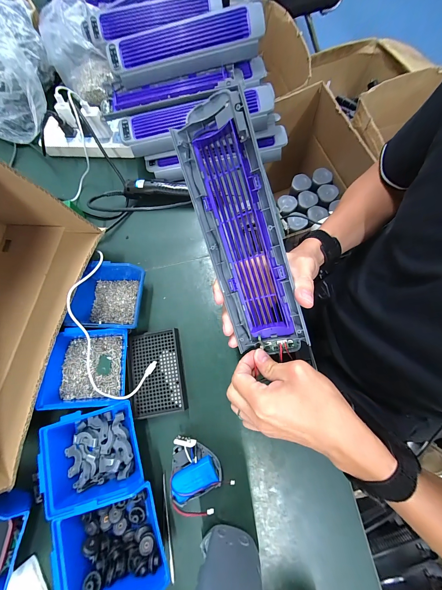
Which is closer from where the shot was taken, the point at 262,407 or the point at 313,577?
the point at 262,407

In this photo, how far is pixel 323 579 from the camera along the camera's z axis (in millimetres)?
328

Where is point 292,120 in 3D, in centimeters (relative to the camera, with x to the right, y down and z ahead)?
(29.6, -72.2, 96.7)

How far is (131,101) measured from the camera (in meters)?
0.460

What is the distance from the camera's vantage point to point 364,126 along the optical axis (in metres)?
0.826

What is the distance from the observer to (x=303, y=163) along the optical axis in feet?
4.070

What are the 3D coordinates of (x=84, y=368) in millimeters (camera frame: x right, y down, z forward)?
(-235, 127, 401)

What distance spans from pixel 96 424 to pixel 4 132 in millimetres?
716

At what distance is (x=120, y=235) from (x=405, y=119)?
123.1cm

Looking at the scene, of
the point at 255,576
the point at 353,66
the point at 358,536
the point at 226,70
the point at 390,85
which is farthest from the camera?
the point at 353,66

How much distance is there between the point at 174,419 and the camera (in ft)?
1.270

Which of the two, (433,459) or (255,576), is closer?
(255,576)

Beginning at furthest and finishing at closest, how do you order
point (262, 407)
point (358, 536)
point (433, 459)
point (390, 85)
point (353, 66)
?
point (353, 66), point (390, 85), point (433, 459), point (358, 536), point (262, 407)

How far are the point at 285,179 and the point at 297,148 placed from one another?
0.616 feet

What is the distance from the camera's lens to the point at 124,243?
1.618 ft

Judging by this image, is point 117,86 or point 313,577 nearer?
point 313,577

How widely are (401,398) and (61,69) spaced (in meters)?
0.983

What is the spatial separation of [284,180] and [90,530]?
1.500 m

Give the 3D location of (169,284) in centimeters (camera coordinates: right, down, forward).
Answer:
(-10.1, -2.0, 45.5)

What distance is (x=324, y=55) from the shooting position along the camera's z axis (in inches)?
48.73

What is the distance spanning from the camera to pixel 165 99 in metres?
0.454

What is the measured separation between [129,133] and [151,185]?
0.341ft

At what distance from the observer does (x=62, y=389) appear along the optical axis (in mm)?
392
